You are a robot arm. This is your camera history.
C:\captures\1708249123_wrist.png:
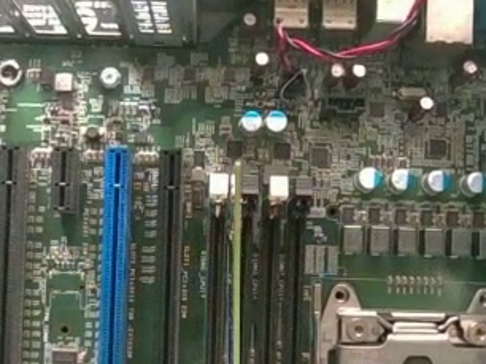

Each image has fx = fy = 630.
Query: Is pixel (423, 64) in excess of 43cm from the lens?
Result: nope
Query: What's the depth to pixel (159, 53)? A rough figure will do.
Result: 25cm
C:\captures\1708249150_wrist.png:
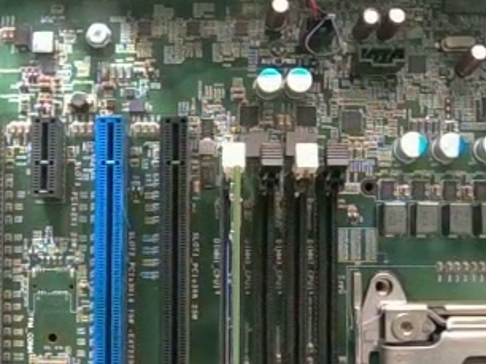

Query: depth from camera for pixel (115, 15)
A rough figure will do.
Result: 21cm
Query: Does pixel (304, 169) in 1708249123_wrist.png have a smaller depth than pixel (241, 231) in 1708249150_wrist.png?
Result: nope
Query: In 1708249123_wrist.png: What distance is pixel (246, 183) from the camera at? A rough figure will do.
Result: 23cm
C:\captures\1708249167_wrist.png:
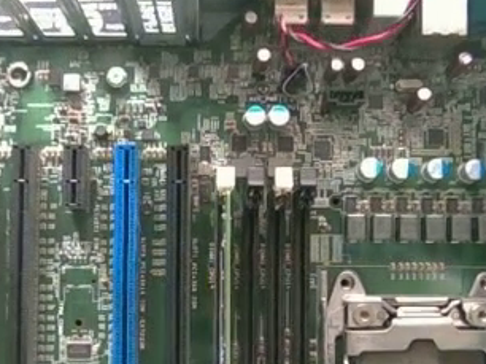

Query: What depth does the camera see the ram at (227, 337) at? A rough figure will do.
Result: 24cm
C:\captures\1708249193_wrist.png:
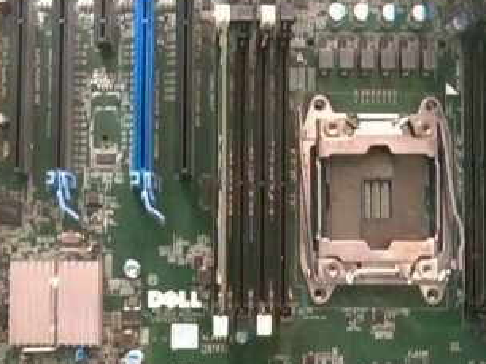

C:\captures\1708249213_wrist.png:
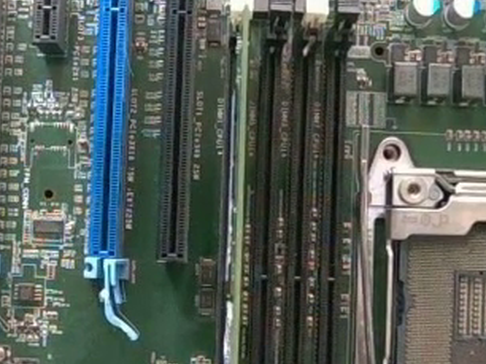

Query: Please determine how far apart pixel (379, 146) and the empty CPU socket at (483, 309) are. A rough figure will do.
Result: 6cm
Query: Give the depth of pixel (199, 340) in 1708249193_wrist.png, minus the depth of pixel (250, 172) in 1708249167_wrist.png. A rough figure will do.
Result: 7cm
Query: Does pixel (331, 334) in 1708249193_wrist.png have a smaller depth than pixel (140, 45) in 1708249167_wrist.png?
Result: nope
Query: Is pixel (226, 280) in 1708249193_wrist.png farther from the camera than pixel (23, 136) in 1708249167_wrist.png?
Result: yep
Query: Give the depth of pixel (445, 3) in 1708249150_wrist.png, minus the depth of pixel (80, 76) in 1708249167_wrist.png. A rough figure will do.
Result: -4cm
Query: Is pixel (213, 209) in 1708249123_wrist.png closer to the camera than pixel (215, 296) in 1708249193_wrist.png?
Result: yep
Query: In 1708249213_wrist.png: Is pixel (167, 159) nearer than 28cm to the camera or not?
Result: yep
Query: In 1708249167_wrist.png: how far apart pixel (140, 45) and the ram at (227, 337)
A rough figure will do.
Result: 12cm
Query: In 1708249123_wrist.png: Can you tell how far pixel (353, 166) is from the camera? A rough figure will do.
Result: 25cm
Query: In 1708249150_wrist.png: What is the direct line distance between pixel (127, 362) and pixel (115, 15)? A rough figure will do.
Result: 12cm
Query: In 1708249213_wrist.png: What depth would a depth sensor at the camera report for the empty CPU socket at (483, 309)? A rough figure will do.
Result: 20cm
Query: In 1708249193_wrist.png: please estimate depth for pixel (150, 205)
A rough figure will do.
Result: 30cm
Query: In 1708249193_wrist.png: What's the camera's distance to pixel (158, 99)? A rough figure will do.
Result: 32cm
